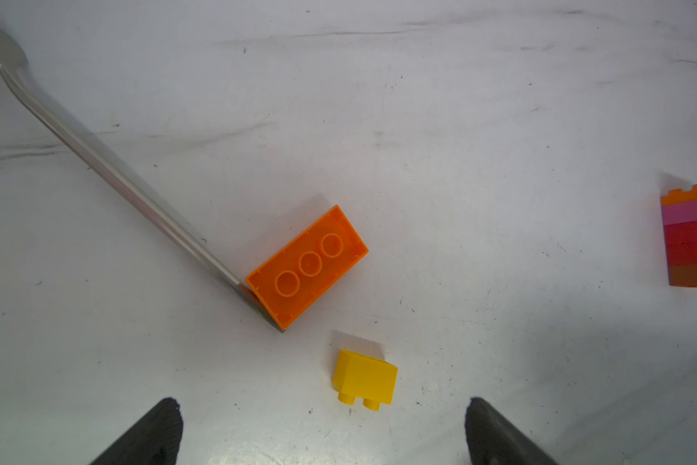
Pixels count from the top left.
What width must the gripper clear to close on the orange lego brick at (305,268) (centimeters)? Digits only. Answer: 3.1
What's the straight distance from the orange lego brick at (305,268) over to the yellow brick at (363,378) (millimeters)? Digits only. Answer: 63
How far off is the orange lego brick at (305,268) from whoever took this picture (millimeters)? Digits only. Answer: 152
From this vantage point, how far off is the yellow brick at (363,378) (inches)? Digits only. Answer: 6.0
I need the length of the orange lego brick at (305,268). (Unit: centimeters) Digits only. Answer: 6.3
